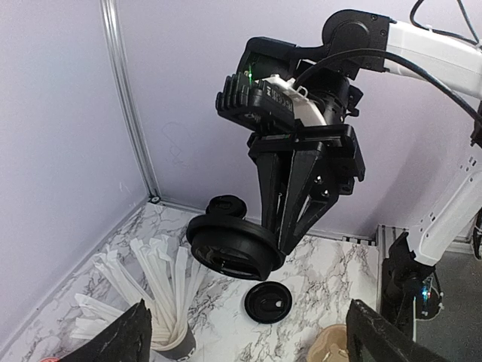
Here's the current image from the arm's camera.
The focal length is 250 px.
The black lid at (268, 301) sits 40.2 cm from the gripper's fingertips.
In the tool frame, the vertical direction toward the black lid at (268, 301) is down.
